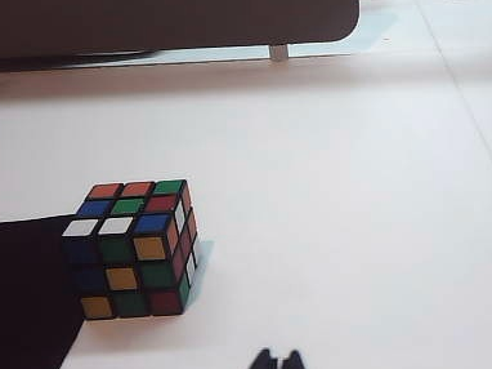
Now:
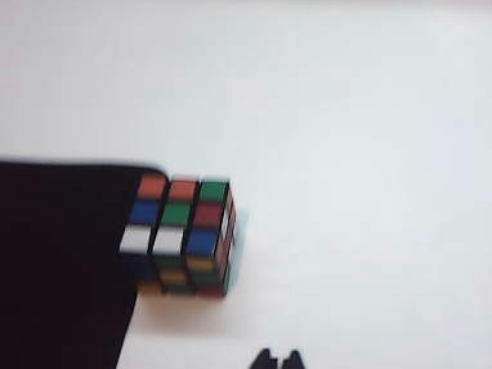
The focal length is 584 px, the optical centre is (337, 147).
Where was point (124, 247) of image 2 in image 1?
[68, 232]
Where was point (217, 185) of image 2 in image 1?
[173, 182]
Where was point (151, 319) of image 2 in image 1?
[97, 339]
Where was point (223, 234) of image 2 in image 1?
[177, 224]
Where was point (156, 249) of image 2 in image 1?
[103, 231]
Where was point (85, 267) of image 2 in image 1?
[31, 300]
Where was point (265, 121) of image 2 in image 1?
[234, 175]
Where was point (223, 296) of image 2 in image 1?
[180, 310]
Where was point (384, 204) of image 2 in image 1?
[357, 222]
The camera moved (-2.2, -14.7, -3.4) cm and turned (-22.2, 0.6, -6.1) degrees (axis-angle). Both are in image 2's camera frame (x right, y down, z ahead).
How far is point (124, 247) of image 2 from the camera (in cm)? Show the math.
In image 1: (68, 232)
Lens distortion: small
Corrected for the turn = (68, 232) rotated by (22.2, -0.6, 6.1) degrees = (57, -29)
Parallax in y = -29 − 247 = -276 px
Pixels from centre = -29 − 147 = -176 px
Depth = (focal length × move down − pixels from centre × move ahead) / parallax = (584 × (-14.7) − (-176) × (-3.4)) / (-276) = (-8584.8 − 598.4) / (-276) = -9183.2 / (-276) = 33.3 cm
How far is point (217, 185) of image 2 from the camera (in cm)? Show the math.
In image 1: (173, 182)
Lens distortion: small
Corrected for the turn = (173, 182) rotated by (22.2, -0.6, 6.1) degrees = (166, -71)
Parallax in y = -71 − 185 = -256 px
Pixels from centre = -71 − 147 = -218 px
Depth = (focal length × move down − pixels from centre × move ahead) / parallax = (584 × (-14.7) − (-218) × (-3.4)) / (-256) = (-8584.8 − 741.2) / (-256) = -9326 / (-256) = 36.4 cm
